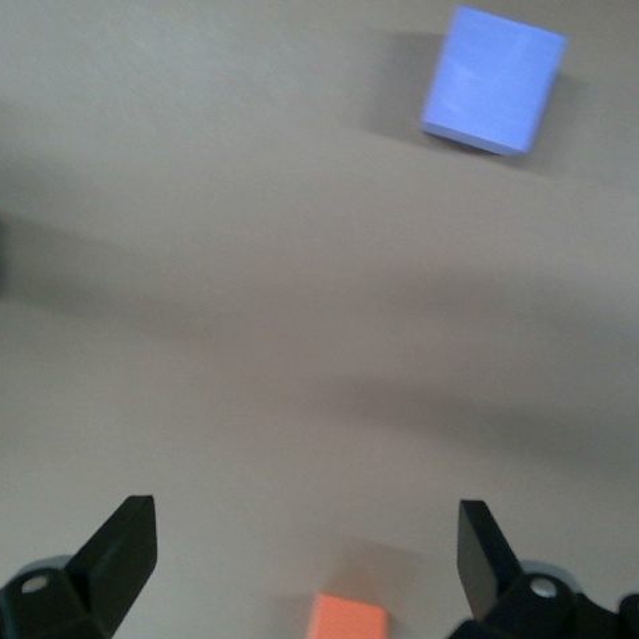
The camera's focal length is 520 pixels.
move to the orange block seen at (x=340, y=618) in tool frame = Right by 9 mm, down by 224 mm, forward by 249 mm.
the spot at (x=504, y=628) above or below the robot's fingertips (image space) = Below.
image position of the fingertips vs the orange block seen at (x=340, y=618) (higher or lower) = Higher.
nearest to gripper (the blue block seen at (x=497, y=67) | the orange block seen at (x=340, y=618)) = The blue block.
